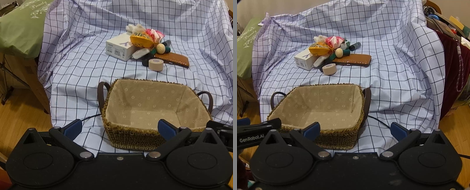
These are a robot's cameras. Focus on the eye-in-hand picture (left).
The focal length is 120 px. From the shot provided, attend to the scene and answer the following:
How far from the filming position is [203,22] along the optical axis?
16.92 inches

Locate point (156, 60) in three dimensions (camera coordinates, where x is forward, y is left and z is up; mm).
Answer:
(355, -130, 113)

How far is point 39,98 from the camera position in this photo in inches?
27.68

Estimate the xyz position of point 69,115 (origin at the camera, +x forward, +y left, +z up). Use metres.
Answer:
(0.344, 0.149, -0.066)

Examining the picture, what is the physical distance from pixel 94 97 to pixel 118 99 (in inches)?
3.04

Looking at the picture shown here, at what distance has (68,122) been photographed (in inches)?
13.24

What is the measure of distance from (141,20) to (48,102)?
31.96 inches

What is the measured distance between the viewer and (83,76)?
36.3cm

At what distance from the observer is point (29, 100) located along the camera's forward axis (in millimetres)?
1031

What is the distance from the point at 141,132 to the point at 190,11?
2.195ft

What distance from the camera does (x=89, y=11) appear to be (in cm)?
49.3

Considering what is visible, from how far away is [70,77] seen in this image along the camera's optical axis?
0.355 metres

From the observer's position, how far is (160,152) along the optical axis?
6.0cm

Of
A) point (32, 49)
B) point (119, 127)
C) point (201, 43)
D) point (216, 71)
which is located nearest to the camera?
point (119, 127)

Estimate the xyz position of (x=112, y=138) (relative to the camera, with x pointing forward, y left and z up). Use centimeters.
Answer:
(21.3, 0.9, -8.3)

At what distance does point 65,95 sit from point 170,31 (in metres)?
0.609

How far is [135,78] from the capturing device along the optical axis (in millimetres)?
343

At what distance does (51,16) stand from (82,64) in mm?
271

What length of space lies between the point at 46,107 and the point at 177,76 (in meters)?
0.889

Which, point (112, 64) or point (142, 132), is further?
point (112, 64)

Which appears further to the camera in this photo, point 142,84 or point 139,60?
point 139,60

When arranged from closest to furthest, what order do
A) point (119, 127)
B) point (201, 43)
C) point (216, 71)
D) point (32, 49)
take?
1. point (119, 127)
2. point (32, 49)
3. point (216, 71)
4. point (201, 43)

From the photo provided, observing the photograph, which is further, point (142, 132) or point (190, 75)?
point (190, 75)
